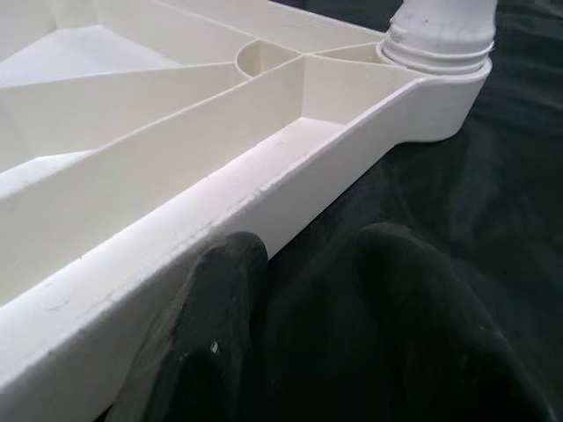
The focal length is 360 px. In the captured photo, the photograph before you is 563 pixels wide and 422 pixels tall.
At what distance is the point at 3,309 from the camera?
10.8 cm

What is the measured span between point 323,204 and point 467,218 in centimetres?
5.9

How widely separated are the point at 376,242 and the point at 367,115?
0.057m

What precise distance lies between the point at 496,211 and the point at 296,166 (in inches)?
3.73

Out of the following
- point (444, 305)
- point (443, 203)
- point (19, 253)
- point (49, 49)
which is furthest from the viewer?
point (49, 49)

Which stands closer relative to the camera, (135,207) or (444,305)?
(444,305)

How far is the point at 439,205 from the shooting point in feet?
0.487

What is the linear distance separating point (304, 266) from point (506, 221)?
85mm

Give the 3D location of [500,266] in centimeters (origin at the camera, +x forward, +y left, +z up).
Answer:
(12.5, -7.7, -2.1)

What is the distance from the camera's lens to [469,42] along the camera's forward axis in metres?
0.153

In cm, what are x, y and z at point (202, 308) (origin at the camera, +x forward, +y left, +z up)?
(6.3, 1.4, -1.8)

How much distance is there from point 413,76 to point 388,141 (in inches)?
1.22

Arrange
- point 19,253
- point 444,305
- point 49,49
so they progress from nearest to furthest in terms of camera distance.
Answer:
1. point 444,305
2. point 19,253
3. point 49,49

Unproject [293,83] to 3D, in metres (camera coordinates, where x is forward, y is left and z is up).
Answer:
(0.180, -0.006, 0.062)

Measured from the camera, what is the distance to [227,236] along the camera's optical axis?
0.090m

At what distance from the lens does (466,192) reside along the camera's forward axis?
154 mm

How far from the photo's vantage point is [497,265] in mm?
125

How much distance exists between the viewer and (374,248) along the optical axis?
8.6cm

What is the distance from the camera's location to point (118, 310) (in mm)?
69

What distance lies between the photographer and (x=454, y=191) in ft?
0.509

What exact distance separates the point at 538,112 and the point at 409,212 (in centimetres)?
11.6

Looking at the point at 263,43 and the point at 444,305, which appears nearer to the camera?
the point at 444,305

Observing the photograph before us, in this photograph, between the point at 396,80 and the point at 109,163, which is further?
the point at 396,80
